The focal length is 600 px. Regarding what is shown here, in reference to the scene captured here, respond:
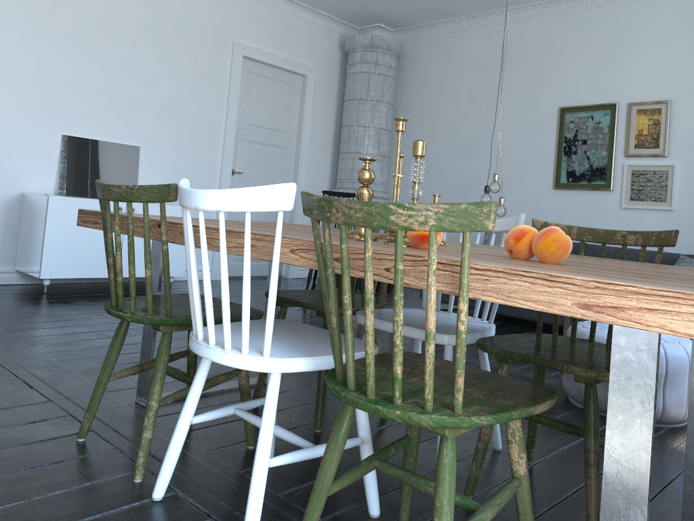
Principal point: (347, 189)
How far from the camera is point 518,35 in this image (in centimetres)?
631

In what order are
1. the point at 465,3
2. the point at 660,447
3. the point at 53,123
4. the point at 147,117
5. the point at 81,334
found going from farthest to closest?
1. the point at 465,3
2. the point at 147,117
3. the point at 53,123
4. the point at 81,334
5. the point at 660,447

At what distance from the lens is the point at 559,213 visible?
229 inches

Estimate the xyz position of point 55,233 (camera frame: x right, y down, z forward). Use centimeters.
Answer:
(-216, 33, 443)

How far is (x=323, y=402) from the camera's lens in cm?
216

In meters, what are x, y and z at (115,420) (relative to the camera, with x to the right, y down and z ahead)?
(-0.80, 0.80, 2.06)

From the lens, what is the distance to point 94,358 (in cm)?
283

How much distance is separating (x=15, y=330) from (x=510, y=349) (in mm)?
2755

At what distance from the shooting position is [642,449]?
3.52ft

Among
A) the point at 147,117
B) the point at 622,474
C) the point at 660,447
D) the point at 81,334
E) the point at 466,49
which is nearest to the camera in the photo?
the point at 622,474

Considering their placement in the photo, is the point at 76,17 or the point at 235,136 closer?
the point at 76,17

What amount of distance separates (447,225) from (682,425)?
7.40 feet

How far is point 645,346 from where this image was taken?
3.56 feet

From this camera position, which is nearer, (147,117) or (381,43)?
(147,117)

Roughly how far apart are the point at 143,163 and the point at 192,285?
434 cm

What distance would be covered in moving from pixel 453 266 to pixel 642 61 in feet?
17.0

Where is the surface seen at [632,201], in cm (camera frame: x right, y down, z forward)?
(257, 11, 537)

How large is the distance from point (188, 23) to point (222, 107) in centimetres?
88

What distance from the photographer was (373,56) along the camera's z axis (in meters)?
6.96

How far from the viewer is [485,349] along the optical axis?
173 cm

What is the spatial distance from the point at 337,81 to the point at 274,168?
1.43m

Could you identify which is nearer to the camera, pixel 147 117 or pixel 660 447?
pixel 660 447

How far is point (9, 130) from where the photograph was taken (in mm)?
4693
